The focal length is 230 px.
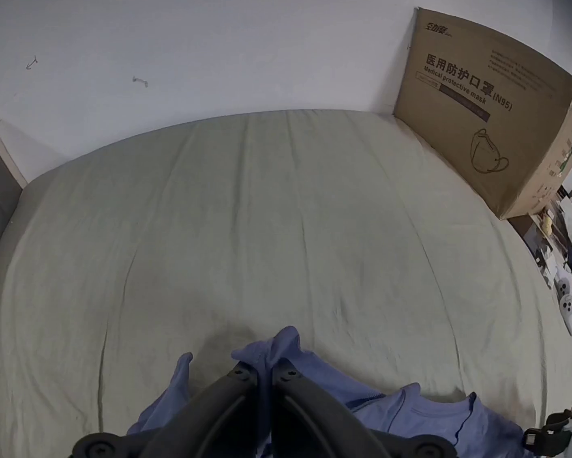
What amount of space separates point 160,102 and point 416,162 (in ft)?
2.510

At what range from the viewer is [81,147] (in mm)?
550

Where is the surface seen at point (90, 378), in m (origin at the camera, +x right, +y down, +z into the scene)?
(-0.250, 0.184, 0.176)

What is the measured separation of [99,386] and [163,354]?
0.107 meters

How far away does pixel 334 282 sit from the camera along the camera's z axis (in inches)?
11.98

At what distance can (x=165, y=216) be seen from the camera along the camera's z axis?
365 millimetres

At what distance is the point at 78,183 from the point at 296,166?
0.568 m

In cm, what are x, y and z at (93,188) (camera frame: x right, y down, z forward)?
(-45.8, -11.8, 42.4)

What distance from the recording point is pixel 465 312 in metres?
0.284

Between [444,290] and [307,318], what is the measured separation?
0.234 metres

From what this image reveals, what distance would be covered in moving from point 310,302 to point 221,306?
4.48 inches

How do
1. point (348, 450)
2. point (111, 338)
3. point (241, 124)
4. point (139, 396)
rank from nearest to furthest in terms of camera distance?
1. point (348, 450)
2. point (139, 396)
3. point (111, 338)
4. point (241, 124)

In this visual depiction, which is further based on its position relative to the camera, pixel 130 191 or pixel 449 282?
pixel 130 191

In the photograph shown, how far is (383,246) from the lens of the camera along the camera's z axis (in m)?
0.355

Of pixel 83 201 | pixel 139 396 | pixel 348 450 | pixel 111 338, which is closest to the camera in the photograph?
pixel 348 450

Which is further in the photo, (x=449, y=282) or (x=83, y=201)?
(x=83, y=201)

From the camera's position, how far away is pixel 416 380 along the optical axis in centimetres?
21.8

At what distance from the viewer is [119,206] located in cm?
38.0

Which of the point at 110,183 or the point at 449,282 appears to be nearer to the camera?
the point at 449,282

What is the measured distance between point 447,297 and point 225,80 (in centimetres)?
77.4

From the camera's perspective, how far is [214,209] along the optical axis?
380mm

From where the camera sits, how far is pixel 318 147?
0.547 meters

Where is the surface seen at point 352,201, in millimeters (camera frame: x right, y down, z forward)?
(124, -52, 421)
